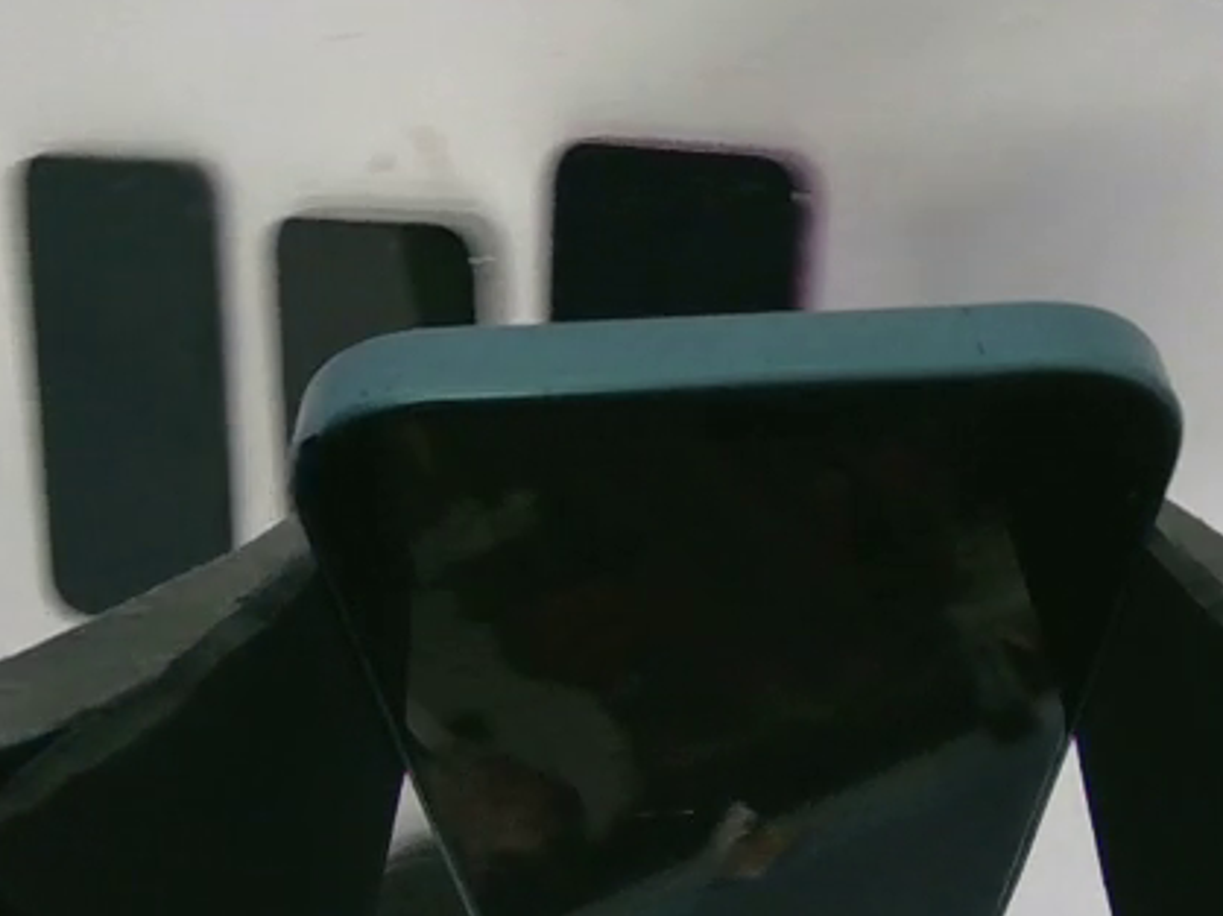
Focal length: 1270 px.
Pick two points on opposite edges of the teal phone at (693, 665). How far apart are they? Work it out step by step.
True span ≈ 6.9 cm
Endpoints: (371, 678), (1099, 649)
Apparent span = √((1099 − 371)² + (678 − 649)²) = 729 px
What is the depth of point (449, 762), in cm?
12.3
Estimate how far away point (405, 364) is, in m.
0.099
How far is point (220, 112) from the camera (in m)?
0.362
